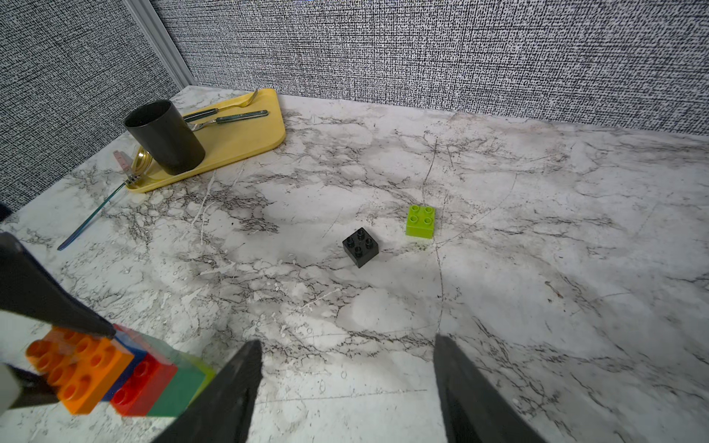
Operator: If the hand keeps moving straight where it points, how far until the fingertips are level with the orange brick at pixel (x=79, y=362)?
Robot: 2.5 centimeters
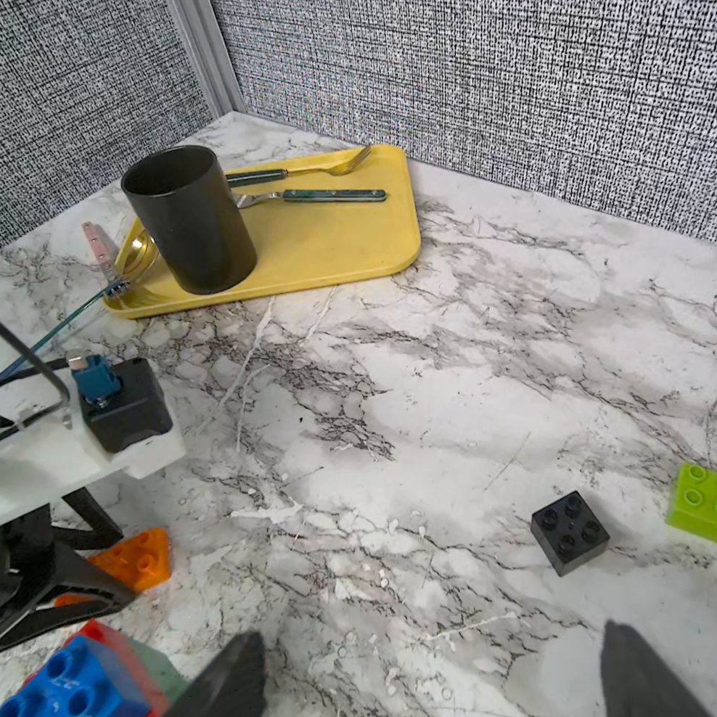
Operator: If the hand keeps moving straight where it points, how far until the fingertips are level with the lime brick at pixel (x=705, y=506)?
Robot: 15.8 centimeters
